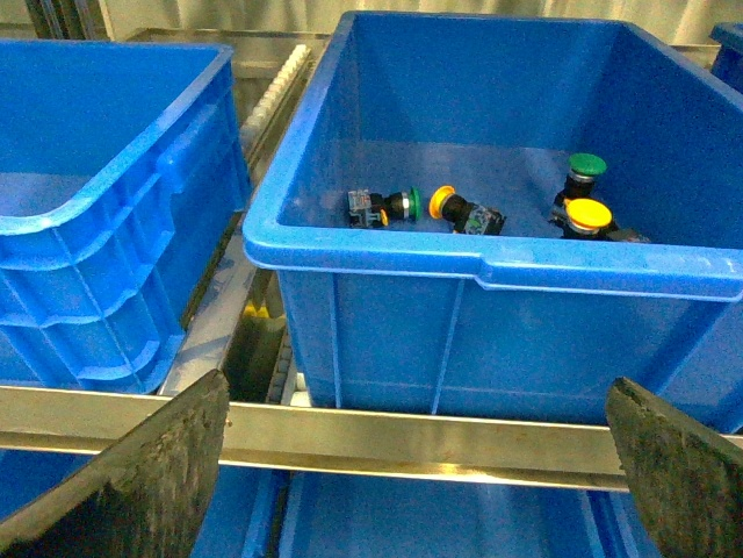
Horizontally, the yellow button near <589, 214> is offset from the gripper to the right.
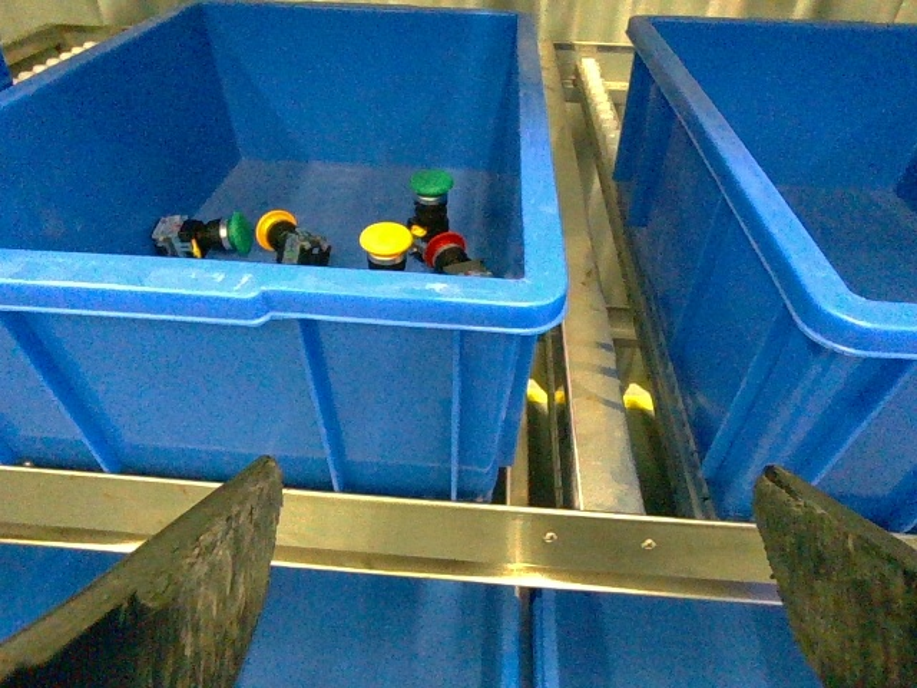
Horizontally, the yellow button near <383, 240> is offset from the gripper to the left.
